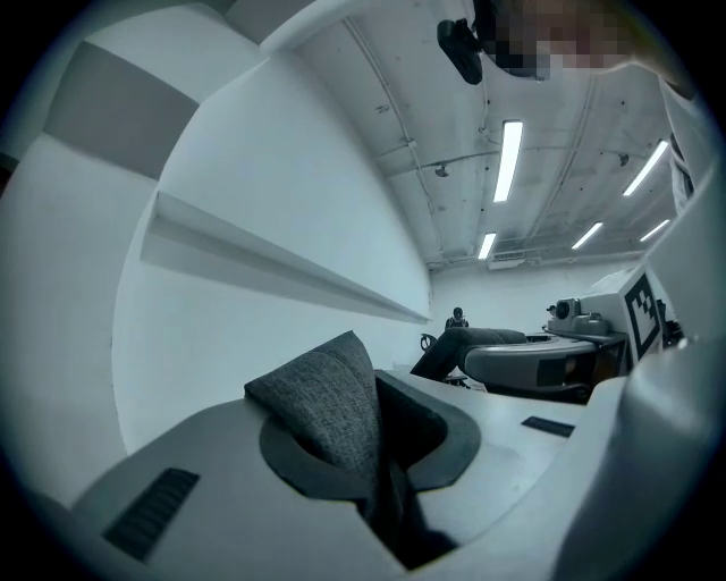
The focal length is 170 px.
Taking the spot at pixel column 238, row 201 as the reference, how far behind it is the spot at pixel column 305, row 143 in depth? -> ~302 mm
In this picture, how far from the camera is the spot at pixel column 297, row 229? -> ~685 mm
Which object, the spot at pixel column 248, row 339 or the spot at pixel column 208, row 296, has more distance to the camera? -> the spot at pixel column 248, row 339
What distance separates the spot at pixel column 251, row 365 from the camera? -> ~582 mm
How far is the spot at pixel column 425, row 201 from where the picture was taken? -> ~2587 mm
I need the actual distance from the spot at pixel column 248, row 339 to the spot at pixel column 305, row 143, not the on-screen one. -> ~1019 mm
